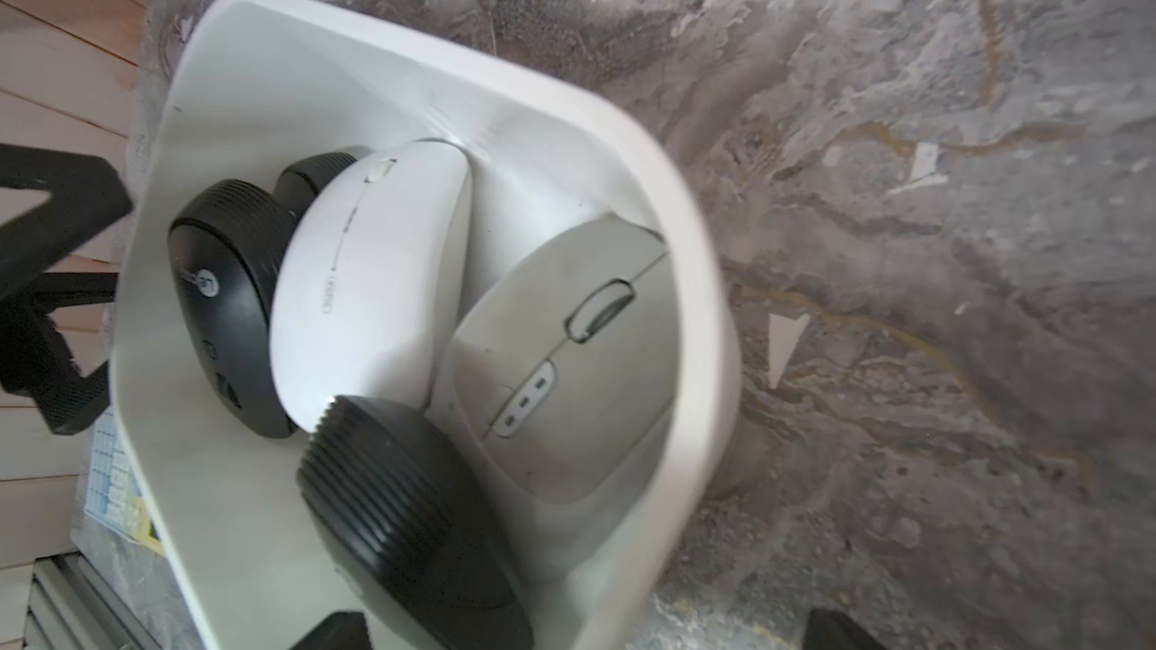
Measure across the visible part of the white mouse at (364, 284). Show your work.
Actual size ≈ 5.7 cm
Opposite edges: (279, 273), (460, 298)
Size in pixels = √((460 - 279)² + (298 - 273)²) = 183 px
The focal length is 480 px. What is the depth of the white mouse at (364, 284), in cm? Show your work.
Distance from the camera = focal length · actual size / size in pixels = 480 · 5.7 / 183 = 15.0 cm
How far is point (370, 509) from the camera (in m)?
0.10
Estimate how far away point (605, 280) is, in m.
0.11
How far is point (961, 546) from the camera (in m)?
0.11
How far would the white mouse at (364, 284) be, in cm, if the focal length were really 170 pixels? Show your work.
Distance from the camera = focal length · actual size / size in pixels = 170 · 5.7 / 183 = 5.3 cm
